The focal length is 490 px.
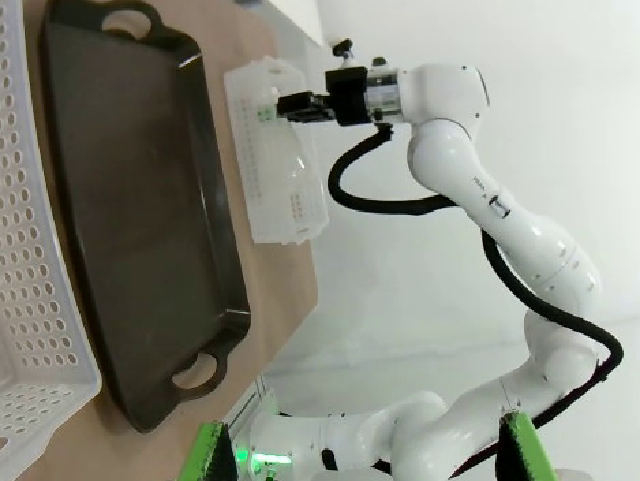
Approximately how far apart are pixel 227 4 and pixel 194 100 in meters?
0.28

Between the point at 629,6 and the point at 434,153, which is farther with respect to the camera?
the point at 629,6

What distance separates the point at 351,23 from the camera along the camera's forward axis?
5.156ft

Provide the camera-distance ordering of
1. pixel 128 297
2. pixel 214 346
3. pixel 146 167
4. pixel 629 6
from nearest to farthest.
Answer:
pixel 128 297
pixel 146 167
pixel 214 346
pixel 629 6

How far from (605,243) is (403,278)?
2.369ft

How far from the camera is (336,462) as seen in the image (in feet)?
3.02

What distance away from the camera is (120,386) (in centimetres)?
38.0

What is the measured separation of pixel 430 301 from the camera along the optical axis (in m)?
1.70

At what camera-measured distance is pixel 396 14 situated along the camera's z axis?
153.5 cm

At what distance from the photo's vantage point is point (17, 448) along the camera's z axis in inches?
8.45

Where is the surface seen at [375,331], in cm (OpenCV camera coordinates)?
(20.2, 32.9, 176.7)

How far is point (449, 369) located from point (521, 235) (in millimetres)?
1194

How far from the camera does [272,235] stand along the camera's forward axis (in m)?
0.76

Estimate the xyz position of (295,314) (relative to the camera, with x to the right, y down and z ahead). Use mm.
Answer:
(-46, 136, 902)

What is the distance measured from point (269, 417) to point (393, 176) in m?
0.93

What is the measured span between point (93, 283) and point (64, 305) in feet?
0.42

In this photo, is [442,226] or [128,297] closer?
[128,297]

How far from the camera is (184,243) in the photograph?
559 mm

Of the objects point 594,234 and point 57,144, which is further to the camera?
point 594,234

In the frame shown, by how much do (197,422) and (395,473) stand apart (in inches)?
19.00

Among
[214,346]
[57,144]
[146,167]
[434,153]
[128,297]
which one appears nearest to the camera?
[57,144]

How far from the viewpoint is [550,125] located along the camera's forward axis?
1474 mm

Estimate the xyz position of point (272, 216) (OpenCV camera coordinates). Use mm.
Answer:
(-72, -36, 743)
